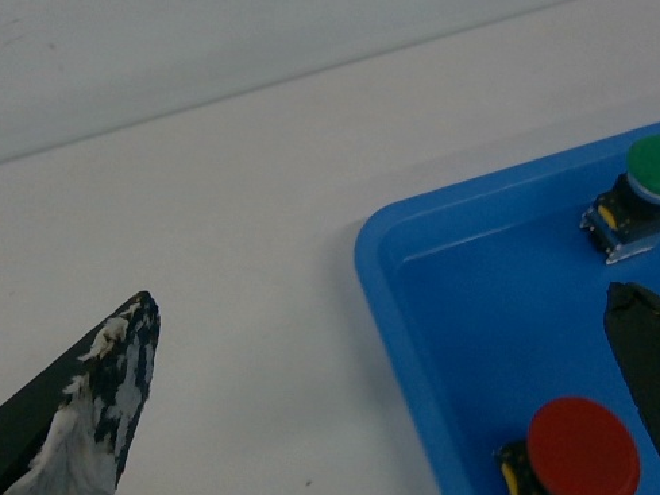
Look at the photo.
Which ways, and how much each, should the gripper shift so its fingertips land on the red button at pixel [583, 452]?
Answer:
right by 0.079 metres, down by 0.111 metres, forward by 0.042 metres
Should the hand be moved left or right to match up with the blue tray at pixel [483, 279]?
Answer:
right
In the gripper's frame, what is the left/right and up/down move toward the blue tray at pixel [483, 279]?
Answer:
right by 0.074 metres, down by 0.136 metres
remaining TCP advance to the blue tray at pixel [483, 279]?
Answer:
0.165 metres
